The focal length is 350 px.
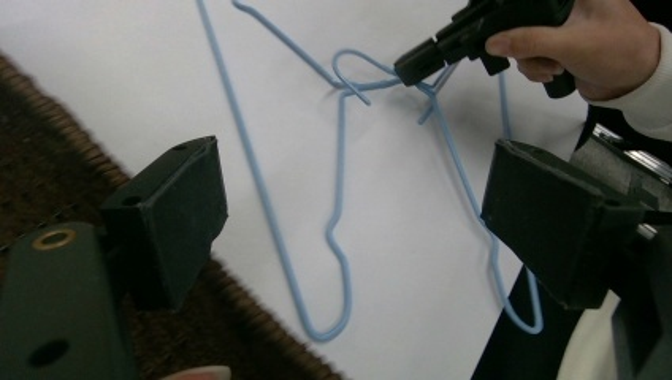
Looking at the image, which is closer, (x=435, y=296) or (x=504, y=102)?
(x=435, y=296)

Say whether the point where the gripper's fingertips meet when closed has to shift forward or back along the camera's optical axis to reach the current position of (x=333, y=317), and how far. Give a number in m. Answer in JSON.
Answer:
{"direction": "forward", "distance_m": 0.112}

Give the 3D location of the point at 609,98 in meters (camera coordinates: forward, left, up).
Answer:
(0.279, -0.223, 0.075)

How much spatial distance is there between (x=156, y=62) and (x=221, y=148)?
0.343ft

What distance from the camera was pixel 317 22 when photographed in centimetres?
37.3

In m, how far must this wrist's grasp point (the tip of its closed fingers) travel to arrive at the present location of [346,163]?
0.178

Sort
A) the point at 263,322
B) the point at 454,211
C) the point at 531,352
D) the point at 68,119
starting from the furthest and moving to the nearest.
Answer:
the point at 454,211 → the point at 531,352 → the point at 68,119 → the point at 263,322

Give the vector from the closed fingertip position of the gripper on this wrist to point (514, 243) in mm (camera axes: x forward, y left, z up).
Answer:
(-16, -43, -19)

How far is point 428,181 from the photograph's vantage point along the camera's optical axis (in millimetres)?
296

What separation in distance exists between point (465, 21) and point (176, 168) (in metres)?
0.286

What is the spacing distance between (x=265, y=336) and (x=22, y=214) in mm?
201

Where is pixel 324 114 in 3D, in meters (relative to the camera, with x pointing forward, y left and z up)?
(0.307, 0.011, 0.067)

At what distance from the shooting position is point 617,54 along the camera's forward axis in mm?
244

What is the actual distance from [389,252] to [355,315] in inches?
2.09

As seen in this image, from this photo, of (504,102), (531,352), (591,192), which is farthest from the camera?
(504,102)

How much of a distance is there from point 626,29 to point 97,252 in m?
0.328

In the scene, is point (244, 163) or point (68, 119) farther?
point (244, 163)

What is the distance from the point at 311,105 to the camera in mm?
309

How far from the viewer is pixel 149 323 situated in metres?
0.189

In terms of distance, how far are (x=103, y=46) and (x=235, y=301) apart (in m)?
0.297

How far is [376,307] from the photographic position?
9.04 inches

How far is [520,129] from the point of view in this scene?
362mm

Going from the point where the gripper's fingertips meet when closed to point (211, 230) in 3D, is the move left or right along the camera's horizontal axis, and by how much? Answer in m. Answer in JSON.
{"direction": "left", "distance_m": 0.039}

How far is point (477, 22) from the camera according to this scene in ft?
0.888

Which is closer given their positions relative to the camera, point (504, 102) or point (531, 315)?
point (531, 315)

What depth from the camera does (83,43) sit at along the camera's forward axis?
11.21 inches

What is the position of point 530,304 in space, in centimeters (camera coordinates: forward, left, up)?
(25.8, -14.6, -8.7)
